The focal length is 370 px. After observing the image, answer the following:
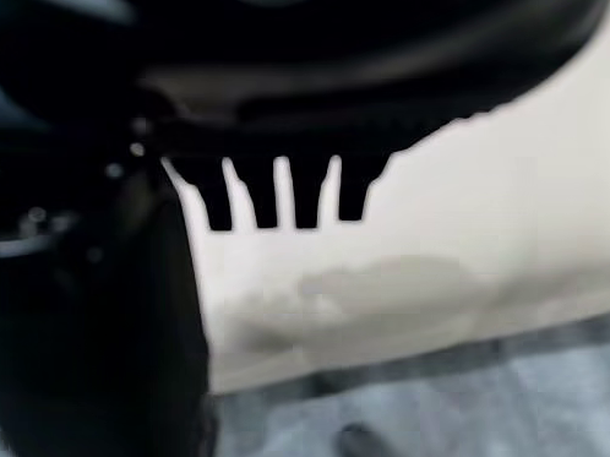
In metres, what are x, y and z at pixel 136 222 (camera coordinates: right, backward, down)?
(-0.030, -0.065, -0.001)

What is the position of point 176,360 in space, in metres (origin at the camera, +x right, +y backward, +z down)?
(-0.028, -0.079, 0.029)

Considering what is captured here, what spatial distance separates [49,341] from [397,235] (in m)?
0.21

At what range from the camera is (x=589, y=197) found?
218 mm

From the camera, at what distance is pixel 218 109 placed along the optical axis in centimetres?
5.9

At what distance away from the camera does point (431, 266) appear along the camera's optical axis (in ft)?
0.79

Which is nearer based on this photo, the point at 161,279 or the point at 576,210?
the point at 161,279

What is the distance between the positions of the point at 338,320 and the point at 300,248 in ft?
0.20

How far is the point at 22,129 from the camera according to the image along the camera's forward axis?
0.06 m

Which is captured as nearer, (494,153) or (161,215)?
(161,215)

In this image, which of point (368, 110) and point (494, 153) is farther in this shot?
point (494, 153)

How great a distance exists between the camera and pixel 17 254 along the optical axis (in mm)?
53

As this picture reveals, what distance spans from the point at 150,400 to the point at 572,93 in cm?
27.1

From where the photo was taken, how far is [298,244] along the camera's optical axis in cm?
25.3

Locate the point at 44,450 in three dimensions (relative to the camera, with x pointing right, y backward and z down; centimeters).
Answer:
(-5.2, -7.2, 4.4)

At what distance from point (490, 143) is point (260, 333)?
0.668ft

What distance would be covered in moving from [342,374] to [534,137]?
477 mm

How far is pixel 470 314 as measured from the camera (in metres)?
0.29

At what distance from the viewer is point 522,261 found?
0.24 meters

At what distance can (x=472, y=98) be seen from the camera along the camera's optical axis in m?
0.06

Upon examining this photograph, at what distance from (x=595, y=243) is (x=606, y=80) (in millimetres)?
98
